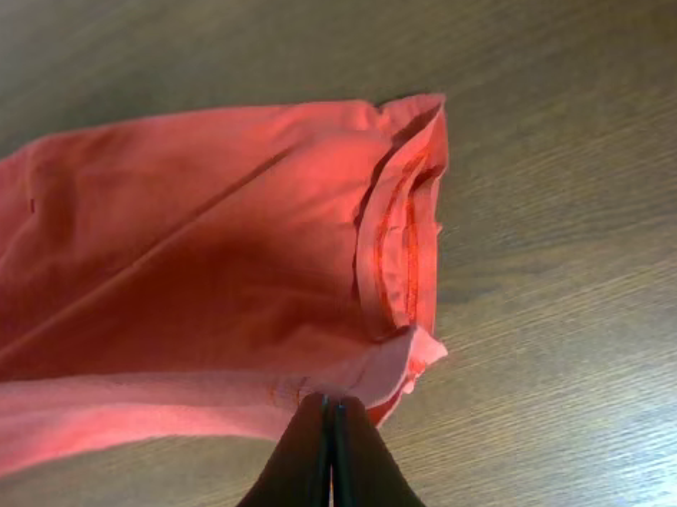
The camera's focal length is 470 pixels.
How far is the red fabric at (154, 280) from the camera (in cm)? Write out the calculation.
Actual size ≈ 24.1 cm
Edge pixels: (125, 123), (183, 433)
Apparent size = √((183 − 125)² + (433 − 123)²) = 315 px
Distance = focal length × actual size / apparent size = 470 × 24.1 / 315 = 36.0 cm
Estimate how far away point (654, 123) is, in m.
0.294
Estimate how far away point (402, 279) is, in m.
0.306
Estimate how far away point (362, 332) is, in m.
0.303
